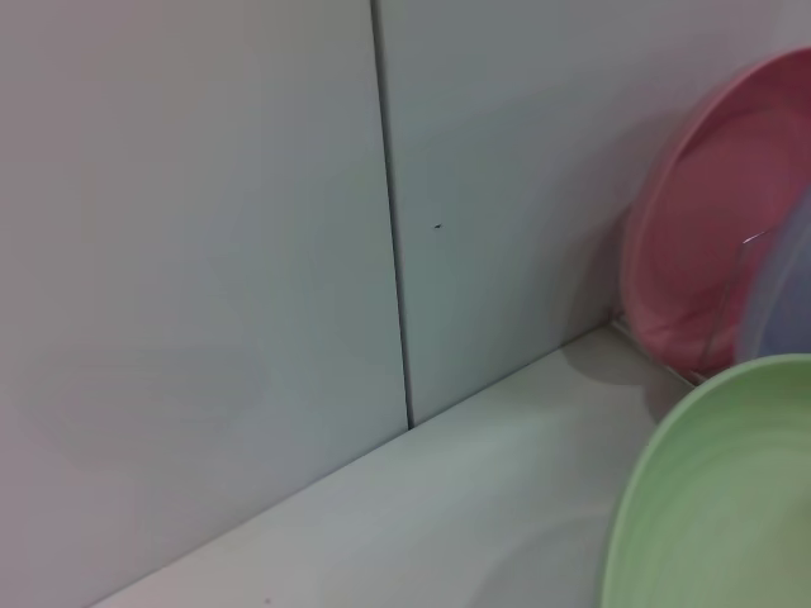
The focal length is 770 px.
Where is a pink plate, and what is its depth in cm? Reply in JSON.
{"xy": [711, 229], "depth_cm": 47.9}
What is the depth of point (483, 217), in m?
0.431
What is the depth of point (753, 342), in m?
0.367
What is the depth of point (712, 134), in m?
0.436
